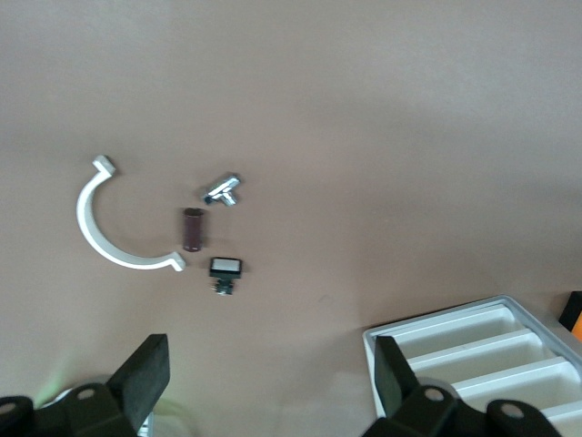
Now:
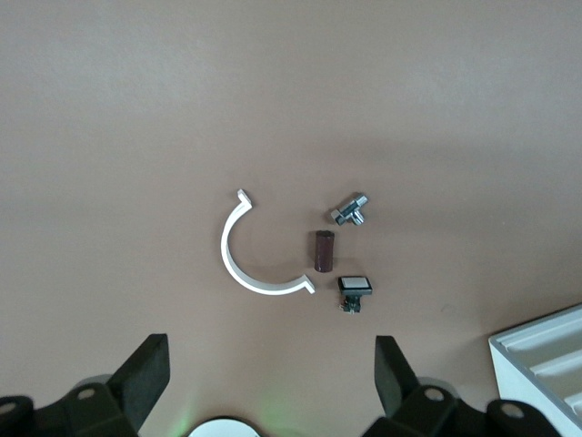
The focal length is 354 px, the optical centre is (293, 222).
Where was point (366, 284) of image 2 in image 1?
[236, 267]
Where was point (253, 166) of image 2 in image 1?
[115, 131]
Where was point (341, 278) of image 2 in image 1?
[213, 258]
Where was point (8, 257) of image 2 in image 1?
out of view
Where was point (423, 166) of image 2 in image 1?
[302, 152]
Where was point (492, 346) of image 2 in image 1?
[366, 339]
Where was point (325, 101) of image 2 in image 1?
[194, 69]
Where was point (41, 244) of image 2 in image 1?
out of view
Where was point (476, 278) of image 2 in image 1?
[356, 272]
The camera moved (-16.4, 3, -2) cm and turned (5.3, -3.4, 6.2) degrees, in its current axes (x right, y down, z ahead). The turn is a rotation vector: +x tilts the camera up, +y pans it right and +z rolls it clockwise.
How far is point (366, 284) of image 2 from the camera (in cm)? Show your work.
In image 1: (236, 267)
Lens distortion: small
Corrected for the turn = (236, 267) rotated by (-5.3, 3.4, -6.2) degrees = (264, 305)
Shift in x = 264 - 366 = -102 px
Pixels from centre = 264 - 293 = -29 px
Depth = (focal length * move right - pixels from centre * move ahead) / shift = (354 * (-16.4) - (-29) * (-2)) / (-102) = (-5805.6 - 58) / (-102) = -5863.6 / (-102) = 57.5 cm
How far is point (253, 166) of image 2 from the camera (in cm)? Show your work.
In image 1: (115, 131)
Lens distortion: small
Corrected for the turn = (115, 131) rotated by (-5.3, 3.4, -6.2) degrees = (137, 185)
Shift in x = 137 - 253 = -116 px
Pixels from centre = 137 - 293 = -156 px
Depth = (focal length * move right - pixels from centre * move ahead) / shift = (354 * (-16.4) - (-156) * (-2)) / (-116) = (-5805.6 - 312) / (-116) = -6117.6 / (-116) = 52.7 cm
